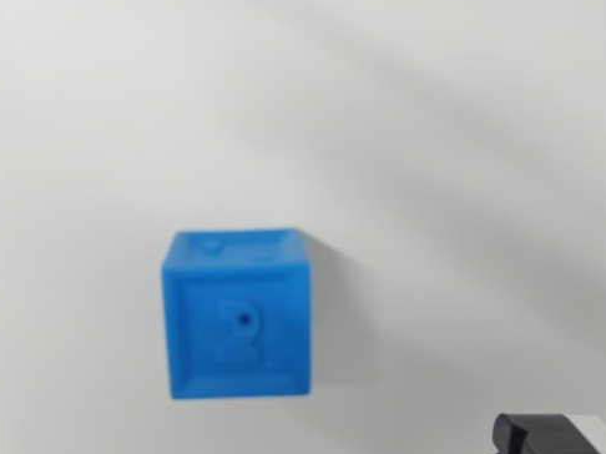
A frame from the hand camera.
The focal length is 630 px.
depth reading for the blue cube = 226mm
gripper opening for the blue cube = 52mm
